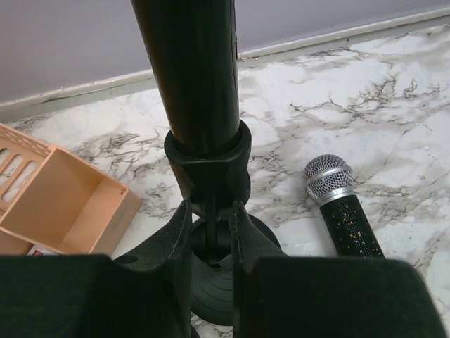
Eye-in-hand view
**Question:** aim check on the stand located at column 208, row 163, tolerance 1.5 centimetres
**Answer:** No

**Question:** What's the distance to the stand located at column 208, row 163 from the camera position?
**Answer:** About 12.3 centimetres

